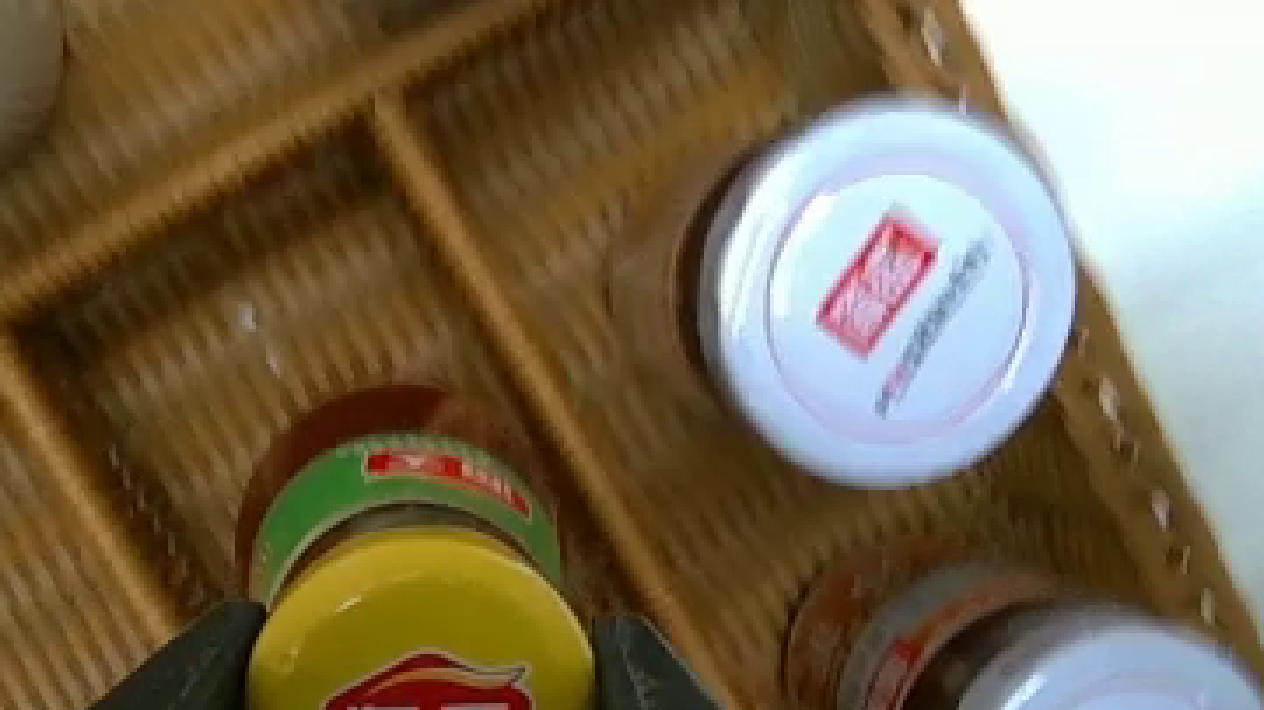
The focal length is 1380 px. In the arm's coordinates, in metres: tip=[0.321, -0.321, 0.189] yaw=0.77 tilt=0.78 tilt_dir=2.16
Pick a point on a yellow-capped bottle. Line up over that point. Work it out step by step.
Yellow-capped bottle: at (421, 676)
Where the gripper would land: (428, 643)
Gap right in the picture ≈ -0.003 m
Gap up in the picture ≈ 0.003 m
Picture right, in the arm's axes = (cos(yaw), sin(yaw)) = (cos(0.77), sin(0.77)) = (0.718, 0.696)
Picture up, in the arm's axes = (-sin(yaw), cos(yaw)) = (-0.696, 0.718)
Move = gap right · picture right + gap up · picture up = -0.003 · (0.718, 0.696) + 0.003 · (-0.696, 0.718) = (-0.004, 0.000) m
Target = tip + move = (0.321, -0.321) + (-0.004, 0.000) = (0.317, -0.321) m
Length of the move = √((-0.004)² + 0.000²) = 0.004 m
Lined up already (within 0.02 m)? 0.004 < 0.02, so yes
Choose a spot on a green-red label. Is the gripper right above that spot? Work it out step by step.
Green-red label: at (376, 473)
Where the gripper would land: (428, 643)
Gap right in the picture ≈ -0.005 m
Gap up in the picture ≈ 0.018 m
Picture right, in the arm's axes = (cos(yaw), sin(yaw)) = (cos(0.77), sin(0.77)) = (0.718, 0.696)
Picture up, in the arm's axes = (-sin(yaw), cos(yaw)) = (-0.696, 0.718)
Move = gap right · picture right + gap up · picture up = -0.005 · (0.718, 0.696) + 0.018 · (-0.696, 0.718) = (-0.016, 0.009) m
Target = tip + move = (0.321, -0.321) + (-0.016, 0.009) = (0.305, -0.312) m
Length of the move = √((-0.016)² + 0.009²) = 0.018 m
Lined up (within 0.02 m)? 0.018 < 0.02, so yes
